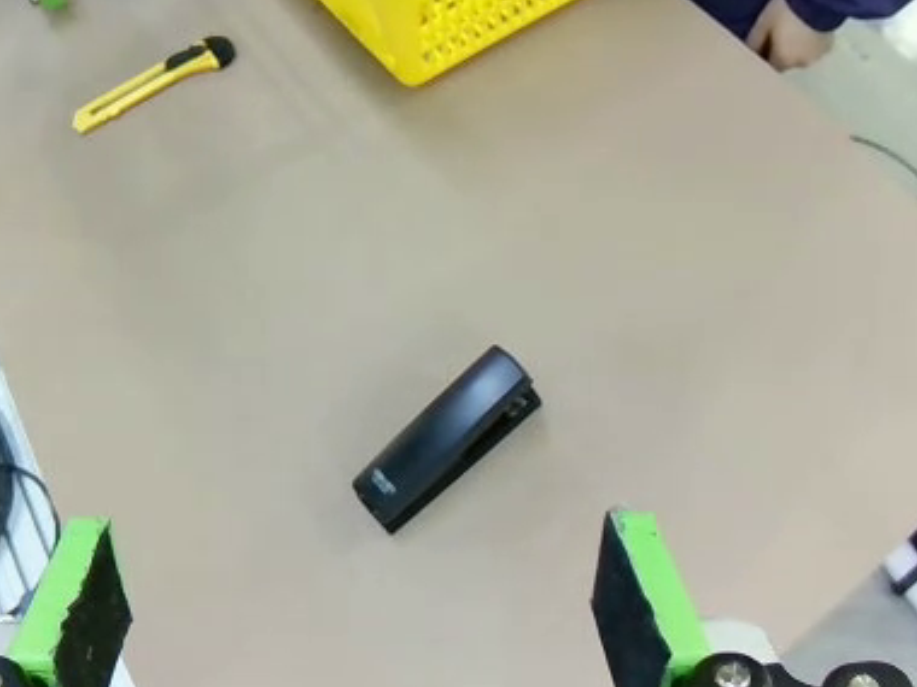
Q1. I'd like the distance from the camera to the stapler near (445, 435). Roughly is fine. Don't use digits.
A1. Forty-six centimetres

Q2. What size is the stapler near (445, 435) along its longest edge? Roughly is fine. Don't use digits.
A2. Eleven centimetres

